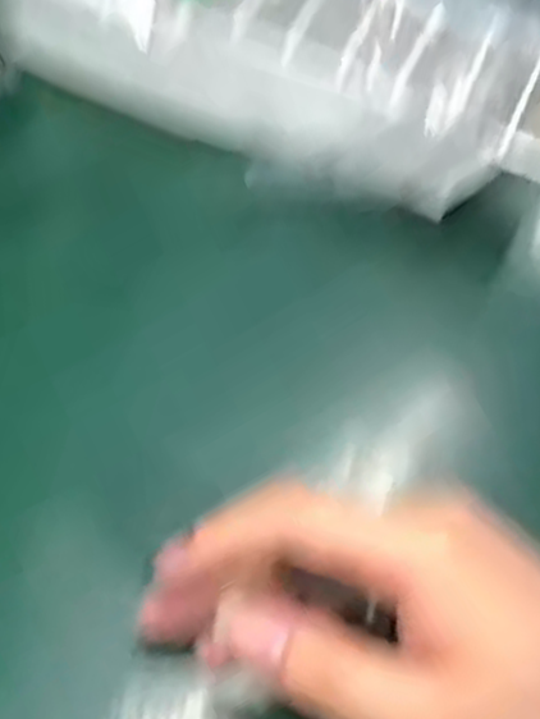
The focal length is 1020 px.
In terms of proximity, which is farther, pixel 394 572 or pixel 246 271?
pixel 246 271

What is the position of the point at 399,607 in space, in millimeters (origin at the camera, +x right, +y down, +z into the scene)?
(33, 64, 261)

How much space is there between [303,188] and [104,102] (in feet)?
0.30

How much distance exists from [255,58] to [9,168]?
11.1cm

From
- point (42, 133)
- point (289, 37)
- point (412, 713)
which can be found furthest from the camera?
point (42, 133)

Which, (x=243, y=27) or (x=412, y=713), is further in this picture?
(x=243, y=27)

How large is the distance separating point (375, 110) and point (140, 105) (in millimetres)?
96

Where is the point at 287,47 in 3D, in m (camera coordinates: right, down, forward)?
(0.006, -0.114, 0.388)

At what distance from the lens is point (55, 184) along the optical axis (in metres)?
0.43

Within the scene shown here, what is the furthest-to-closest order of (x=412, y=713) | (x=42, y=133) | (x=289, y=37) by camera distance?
(x=42, y=133) > (x=289, y=37) > (x=412, y=713)

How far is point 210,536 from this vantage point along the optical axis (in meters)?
0.27

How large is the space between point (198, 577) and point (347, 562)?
4.0cm

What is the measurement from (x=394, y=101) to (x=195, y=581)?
204 mm

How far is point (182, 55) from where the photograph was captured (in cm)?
40.1

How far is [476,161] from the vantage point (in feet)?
1.29

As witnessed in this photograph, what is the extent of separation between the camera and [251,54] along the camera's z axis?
1.289 ft

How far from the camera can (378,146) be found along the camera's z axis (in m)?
0.40

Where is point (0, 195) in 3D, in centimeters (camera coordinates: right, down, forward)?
(-11.1, -6.8, 42.4)

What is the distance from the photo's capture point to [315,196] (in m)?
0.41

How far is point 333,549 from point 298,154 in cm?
19.1

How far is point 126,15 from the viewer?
401 mm

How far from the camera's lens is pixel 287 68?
39.0 cm

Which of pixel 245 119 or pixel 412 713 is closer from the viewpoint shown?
pixel 412 713
